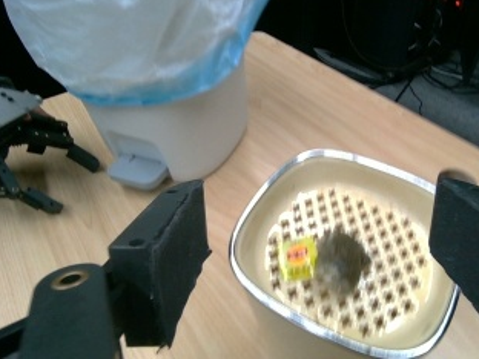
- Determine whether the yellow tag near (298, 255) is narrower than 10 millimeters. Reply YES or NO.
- NO
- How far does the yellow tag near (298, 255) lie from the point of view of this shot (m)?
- Roughly 0.235 meters.
